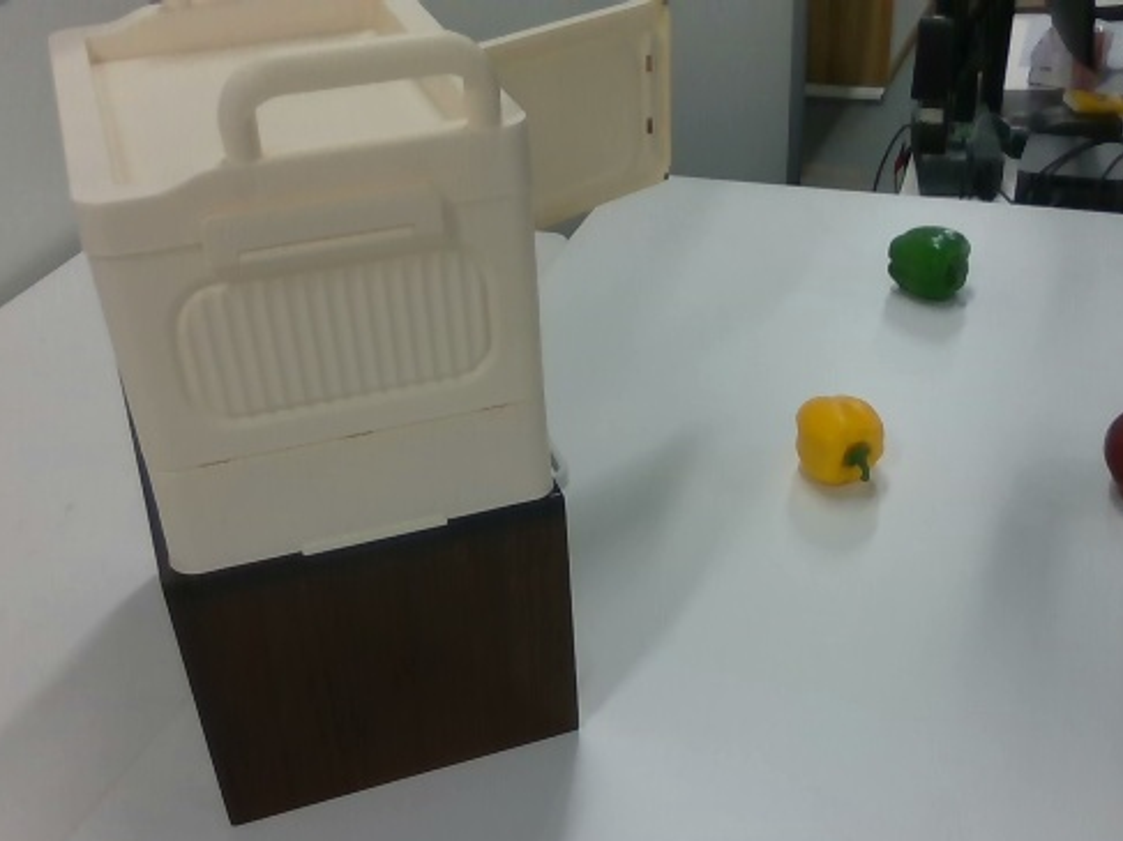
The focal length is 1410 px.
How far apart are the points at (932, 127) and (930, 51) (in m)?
0.06
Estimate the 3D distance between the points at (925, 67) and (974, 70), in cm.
12.1
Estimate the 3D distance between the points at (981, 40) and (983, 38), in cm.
0.3
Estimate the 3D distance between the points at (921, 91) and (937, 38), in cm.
3.9
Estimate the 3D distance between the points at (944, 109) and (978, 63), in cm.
8.8
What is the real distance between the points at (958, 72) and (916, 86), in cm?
3.9
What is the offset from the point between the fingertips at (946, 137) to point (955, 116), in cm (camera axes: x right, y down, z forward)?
1.5, -2.7, 3.2
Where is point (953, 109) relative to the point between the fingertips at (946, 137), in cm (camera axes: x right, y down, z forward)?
1.3, -3.2, 3.0
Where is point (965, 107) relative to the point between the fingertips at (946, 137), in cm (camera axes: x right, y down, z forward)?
2.1, -3.2, 2.5
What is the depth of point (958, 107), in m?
1.17
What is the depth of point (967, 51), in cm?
106.8
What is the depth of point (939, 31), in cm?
103.4
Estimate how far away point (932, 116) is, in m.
1.09
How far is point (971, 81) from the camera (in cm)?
115.1
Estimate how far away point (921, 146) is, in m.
1.10
